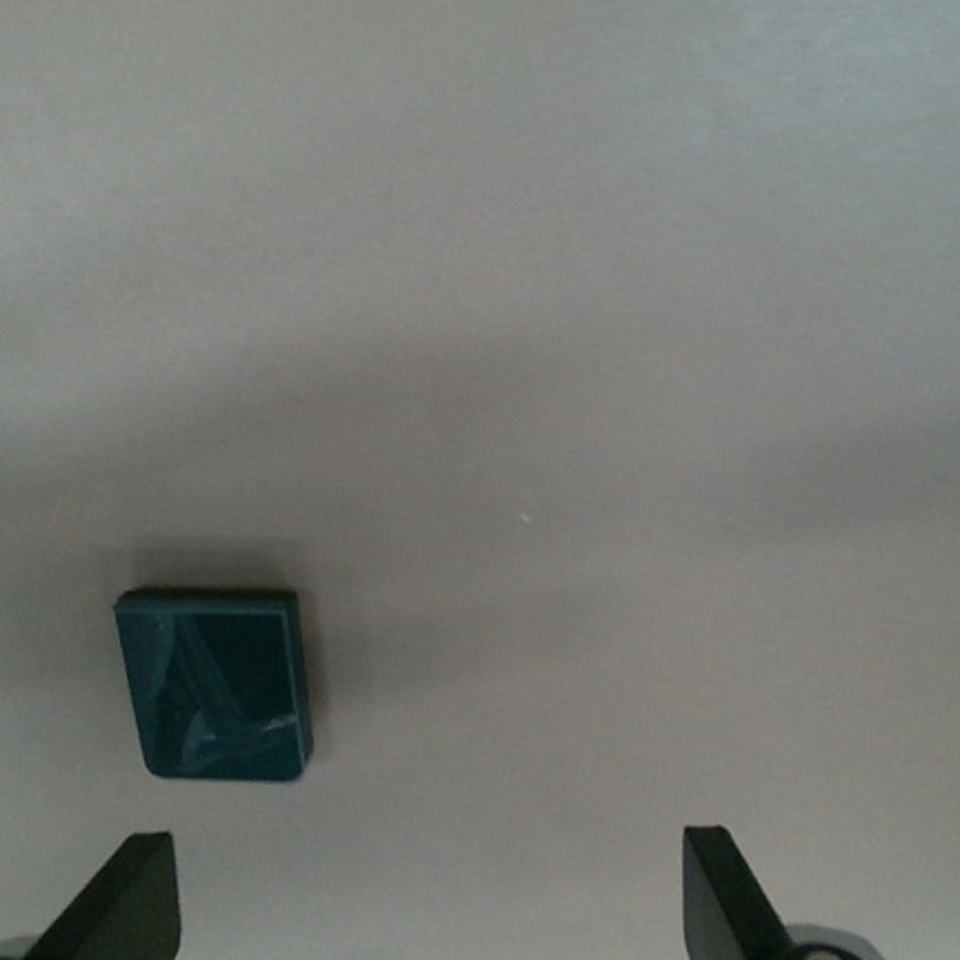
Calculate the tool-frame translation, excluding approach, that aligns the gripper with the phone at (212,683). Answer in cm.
Left: 9.8 cm, down: 2.2 cm
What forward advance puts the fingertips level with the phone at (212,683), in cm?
~18.1 cm
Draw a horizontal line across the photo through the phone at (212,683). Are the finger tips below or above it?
Below
